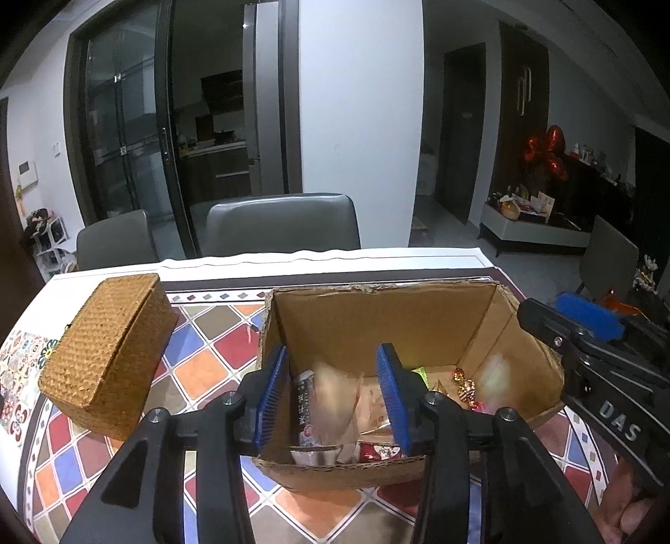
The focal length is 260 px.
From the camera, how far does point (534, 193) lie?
1.858 meters

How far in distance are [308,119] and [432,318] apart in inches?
43.96

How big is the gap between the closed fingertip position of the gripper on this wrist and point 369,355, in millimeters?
159

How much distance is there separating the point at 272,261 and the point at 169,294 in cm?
23.5

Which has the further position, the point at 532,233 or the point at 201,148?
the point at 201,148

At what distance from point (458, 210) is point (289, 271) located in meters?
2.784

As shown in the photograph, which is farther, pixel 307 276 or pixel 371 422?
pixel 307 276

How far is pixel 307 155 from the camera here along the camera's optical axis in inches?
43.83

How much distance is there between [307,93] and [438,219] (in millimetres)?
2123

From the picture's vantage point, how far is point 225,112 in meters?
2.632

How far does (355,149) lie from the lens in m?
1.109

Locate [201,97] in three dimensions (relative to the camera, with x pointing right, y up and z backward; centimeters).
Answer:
(-167.1, 240.4, -233.9)

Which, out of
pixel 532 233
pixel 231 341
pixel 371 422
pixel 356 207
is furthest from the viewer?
pixel 532 233

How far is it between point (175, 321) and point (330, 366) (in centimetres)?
29.0

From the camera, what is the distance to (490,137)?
177.6 cm

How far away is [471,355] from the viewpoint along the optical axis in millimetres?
277

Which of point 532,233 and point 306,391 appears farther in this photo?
point 532,233

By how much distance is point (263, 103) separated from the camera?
1.072 metres

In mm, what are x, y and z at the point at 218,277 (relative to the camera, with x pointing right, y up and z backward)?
(-235, 14, -499)

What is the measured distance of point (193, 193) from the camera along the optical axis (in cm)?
291.7

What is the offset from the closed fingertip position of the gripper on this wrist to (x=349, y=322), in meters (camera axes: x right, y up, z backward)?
(0.017, -0.002, -0.112)

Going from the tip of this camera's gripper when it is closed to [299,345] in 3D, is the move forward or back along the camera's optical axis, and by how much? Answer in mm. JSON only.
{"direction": "forward", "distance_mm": 128}

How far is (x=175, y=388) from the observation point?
0.288m

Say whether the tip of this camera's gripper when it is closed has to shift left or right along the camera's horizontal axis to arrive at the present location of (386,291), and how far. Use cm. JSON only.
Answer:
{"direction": "right", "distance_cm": 4.9}

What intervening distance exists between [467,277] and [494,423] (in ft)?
1.641

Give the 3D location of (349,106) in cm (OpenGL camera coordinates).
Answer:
(7.9, 81.6, -97.9)

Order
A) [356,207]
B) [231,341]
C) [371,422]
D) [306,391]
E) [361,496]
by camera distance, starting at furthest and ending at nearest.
[356,207], [231,341], [306,391], [371,422], [361,496]
